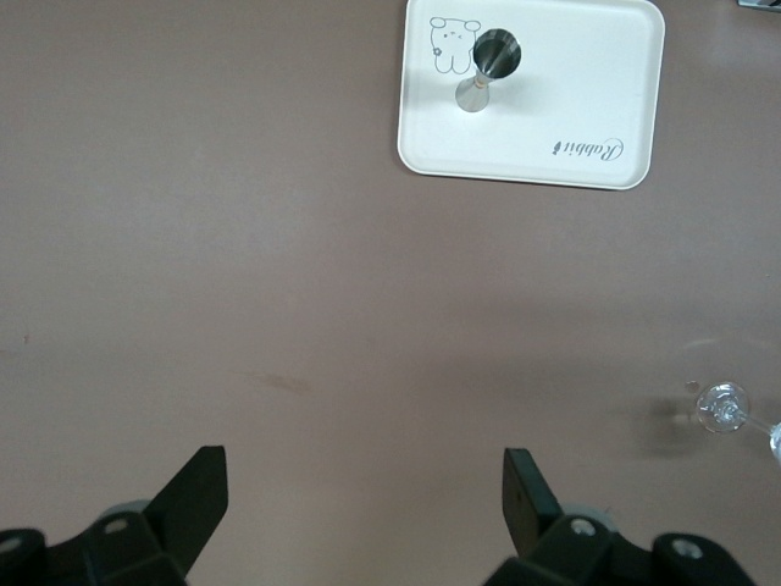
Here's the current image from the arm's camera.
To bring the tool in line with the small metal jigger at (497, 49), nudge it right.
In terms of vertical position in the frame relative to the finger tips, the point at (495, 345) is further up.
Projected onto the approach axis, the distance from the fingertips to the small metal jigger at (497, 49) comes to 12.1 inches.
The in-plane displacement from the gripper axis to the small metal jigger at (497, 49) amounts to 4.2 inches right and 10.8 inches up.
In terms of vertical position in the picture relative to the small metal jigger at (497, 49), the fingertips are further down.
